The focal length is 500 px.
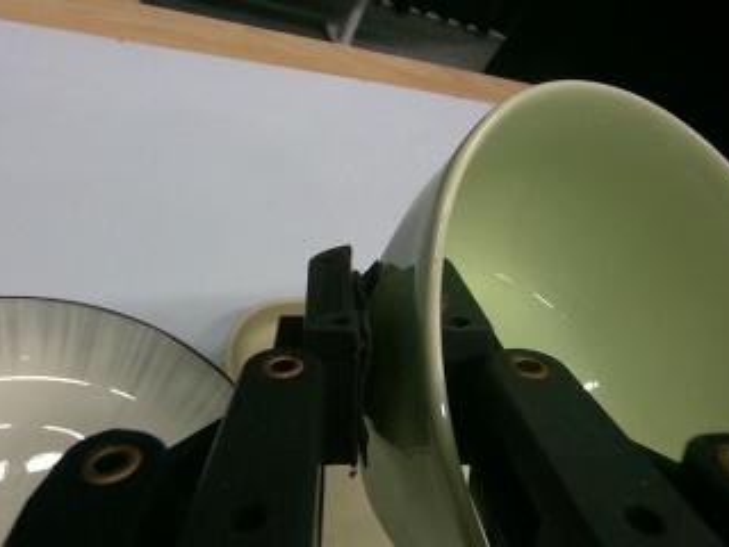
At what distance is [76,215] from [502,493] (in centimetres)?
23.5

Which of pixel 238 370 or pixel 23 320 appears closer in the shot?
pixel 23 320

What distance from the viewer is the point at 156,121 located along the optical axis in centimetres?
29.5

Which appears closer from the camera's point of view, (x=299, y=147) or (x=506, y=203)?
(x=506, y=203)

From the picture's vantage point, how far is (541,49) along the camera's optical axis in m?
1.707

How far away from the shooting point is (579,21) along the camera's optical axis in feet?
5.328

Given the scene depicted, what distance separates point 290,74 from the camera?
39.4 cm

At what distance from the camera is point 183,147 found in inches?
11.47

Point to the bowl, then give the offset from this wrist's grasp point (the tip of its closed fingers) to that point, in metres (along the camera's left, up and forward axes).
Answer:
(600,297), offset (-0.083, -0.001, 0.070)

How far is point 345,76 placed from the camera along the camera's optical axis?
47.0 centimetres

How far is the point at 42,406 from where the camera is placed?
16.7 cm

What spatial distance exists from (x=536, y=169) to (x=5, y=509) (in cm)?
20.2

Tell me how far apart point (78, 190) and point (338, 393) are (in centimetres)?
22.1

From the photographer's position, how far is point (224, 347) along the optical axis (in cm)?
22.2

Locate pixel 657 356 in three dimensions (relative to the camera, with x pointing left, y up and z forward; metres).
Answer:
(-0.101, -0.029, 0.178)

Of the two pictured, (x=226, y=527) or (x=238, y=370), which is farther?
(x=238, y=370)

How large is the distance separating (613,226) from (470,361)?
122 millimetres

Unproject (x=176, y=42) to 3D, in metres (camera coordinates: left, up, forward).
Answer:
(0.149, 0.182, 0.379)
